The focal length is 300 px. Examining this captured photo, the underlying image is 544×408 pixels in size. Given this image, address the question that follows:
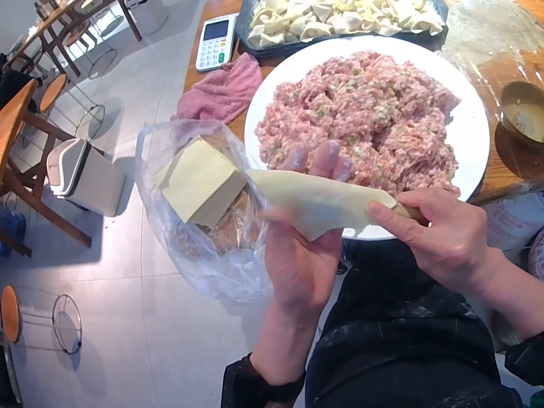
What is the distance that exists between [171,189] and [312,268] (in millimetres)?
241

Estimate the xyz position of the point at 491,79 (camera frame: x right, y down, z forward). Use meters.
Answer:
(0.377, -0.223, 0.380)

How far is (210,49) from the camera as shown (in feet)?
1.742

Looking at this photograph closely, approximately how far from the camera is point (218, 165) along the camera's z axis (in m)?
0.397

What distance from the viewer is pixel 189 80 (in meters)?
0.550

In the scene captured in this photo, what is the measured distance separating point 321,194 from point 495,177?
0.292 metres

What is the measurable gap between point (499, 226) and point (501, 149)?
1.960ft

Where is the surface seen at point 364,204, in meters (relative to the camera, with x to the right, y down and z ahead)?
(0.075, 0.001, 0.231)

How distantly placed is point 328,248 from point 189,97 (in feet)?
1.136

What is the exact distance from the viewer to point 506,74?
372 millimetres

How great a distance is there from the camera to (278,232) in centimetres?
22.7

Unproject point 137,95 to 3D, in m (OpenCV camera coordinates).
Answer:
(-0.999, -0.727, 1.857)

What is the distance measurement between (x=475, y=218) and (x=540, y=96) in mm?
311

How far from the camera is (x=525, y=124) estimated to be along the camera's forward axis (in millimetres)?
316

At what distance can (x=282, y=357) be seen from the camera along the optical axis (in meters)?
0.275

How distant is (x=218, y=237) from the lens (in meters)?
0.404

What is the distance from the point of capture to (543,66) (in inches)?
14.03
